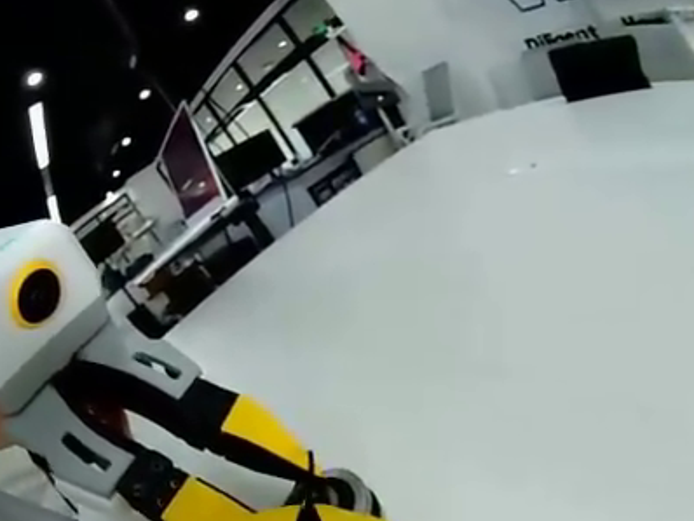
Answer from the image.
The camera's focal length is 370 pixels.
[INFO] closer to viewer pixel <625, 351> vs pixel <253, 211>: pixel <625, 351>
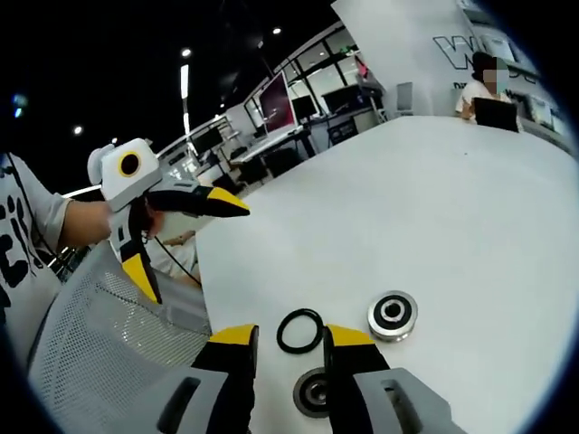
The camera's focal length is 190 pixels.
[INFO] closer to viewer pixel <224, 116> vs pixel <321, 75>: pixel <321, 75>
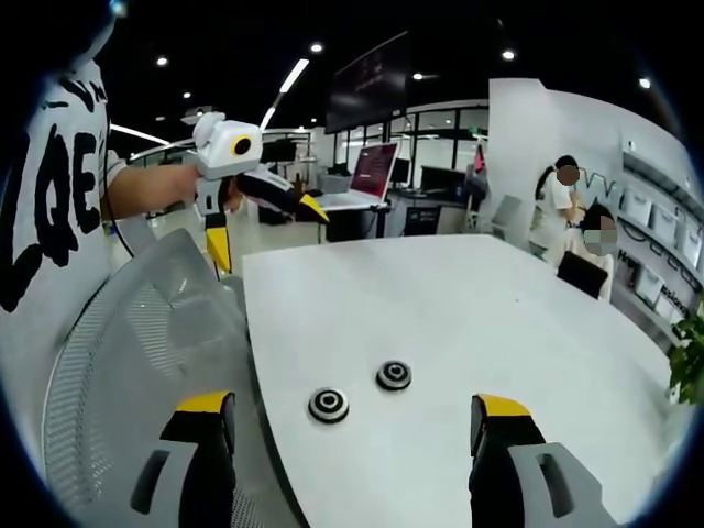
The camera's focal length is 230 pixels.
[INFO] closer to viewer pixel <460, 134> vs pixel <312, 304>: pixel <312, 304>
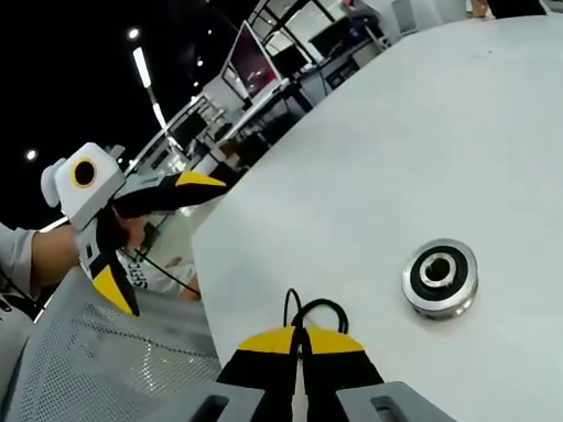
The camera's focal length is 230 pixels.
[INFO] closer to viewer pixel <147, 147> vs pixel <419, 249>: pixel <419, 249>
